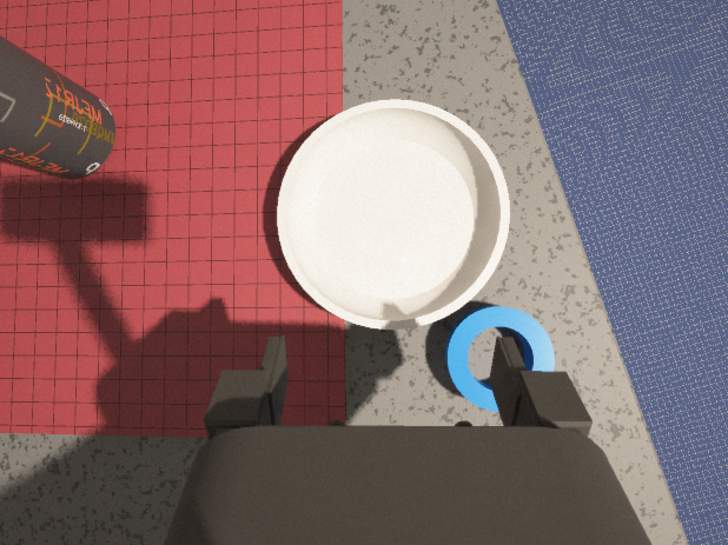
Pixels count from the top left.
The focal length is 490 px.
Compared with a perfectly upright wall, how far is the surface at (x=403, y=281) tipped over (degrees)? 90
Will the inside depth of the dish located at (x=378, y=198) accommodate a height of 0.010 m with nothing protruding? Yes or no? Yes
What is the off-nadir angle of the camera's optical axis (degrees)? 7
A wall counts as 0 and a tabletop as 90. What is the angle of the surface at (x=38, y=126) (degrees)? 0
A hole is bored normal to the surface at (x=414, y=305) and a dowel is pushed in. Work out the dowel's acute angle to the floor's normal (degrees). 49
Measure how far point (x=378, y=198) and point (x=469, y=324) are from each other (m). 0.082
